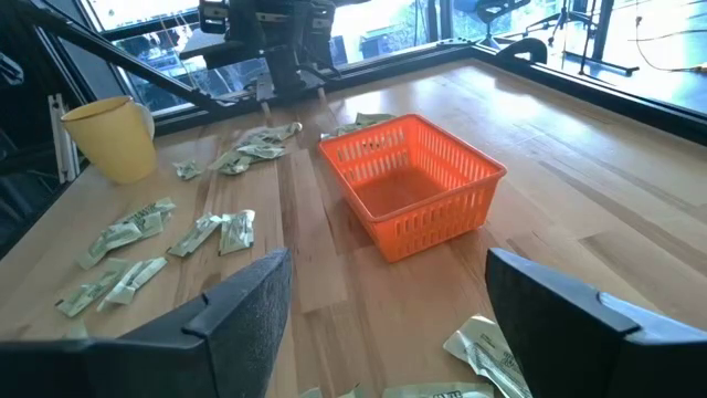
How far laterally do the gripper fingers have to travel to be aligned with the orange bin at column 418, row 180? Answer in a sentence.
Answer:
With respect to the gripper tips, the lateral displacement of the orange bin is 5.0 cm right.
Work out how far the orange bin is from the camera's viewpoint. Answer in a sentence.
Answer:
Measured from the camera, the orange bin is 37.5 cm away.
